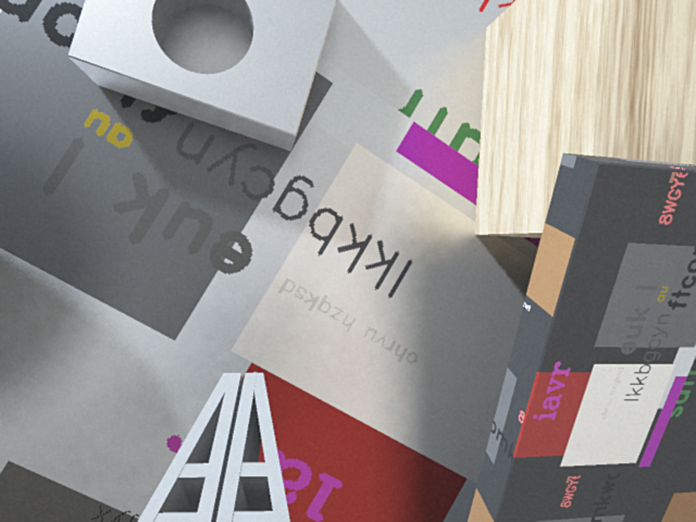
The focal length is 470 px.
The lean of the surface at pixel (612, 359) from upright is 71 deg.
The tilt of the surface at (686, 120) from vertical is 90 deg.
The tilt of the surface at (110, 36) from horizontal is 0 deg.
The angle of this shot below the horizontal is 79 deg.
